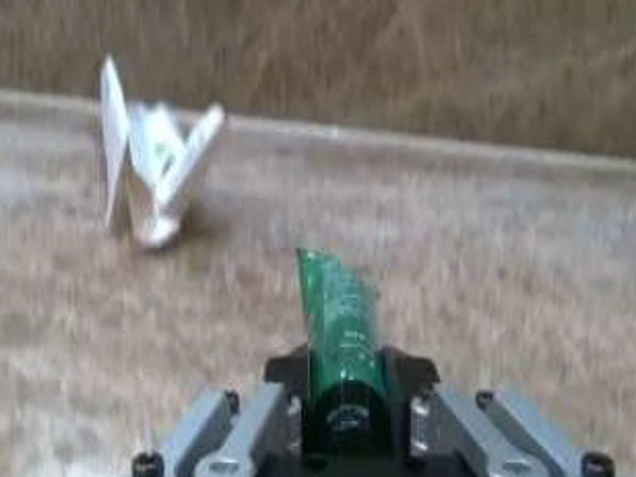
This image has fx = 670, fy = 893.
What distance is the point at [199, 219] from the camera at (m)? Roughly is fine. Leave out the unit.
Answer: 0.37
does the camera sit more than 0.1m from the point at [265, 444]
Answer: yes
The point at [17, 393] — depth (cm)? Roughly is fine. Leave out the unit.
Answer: 25
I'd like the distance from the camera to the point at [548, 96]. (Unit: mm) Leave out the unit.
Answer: 485
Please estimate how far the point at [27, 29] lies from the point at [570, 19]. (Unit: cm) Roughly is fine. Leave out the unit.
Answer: 39
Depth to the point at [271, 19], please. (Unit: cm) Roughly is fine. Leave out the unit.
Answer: 47
